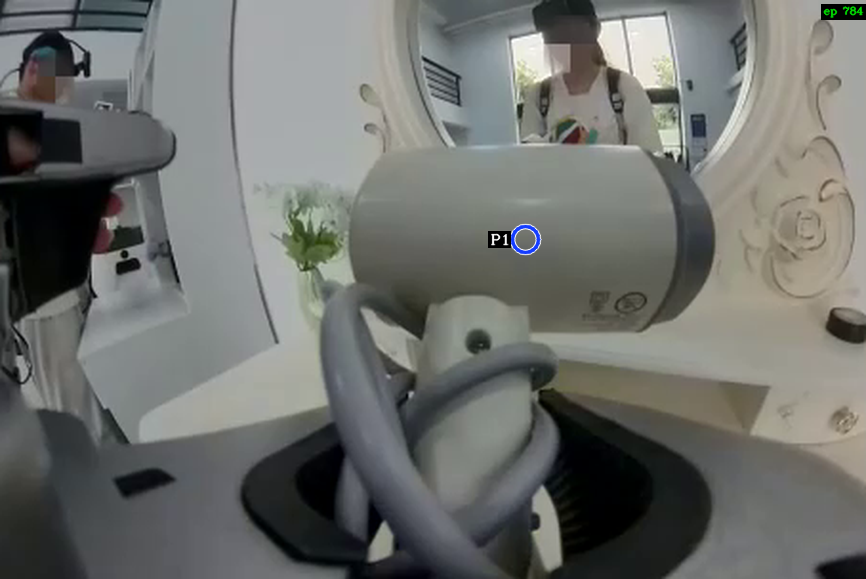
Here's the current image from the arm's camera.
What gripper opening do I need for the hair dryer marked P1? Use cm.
6.6 centimeters

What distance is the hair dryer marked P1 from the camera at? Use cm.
9.2 centimeters

